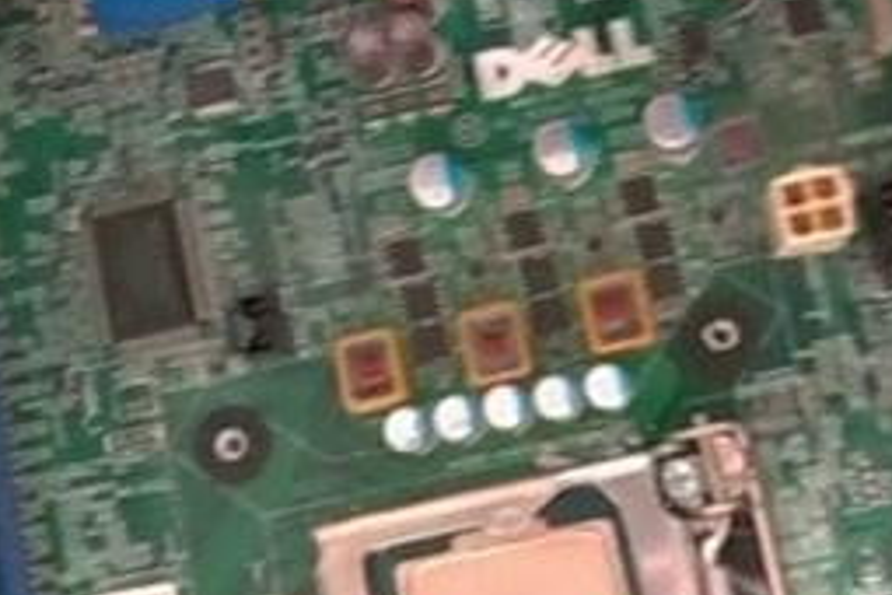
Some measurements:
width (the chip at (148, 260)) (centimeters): 1.5
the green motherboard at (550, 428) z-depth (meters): 0.206
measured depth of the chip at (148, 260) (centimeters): 21.4
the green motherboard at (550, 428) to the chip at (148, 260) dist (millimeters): 67
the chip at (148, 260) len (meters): 0.021
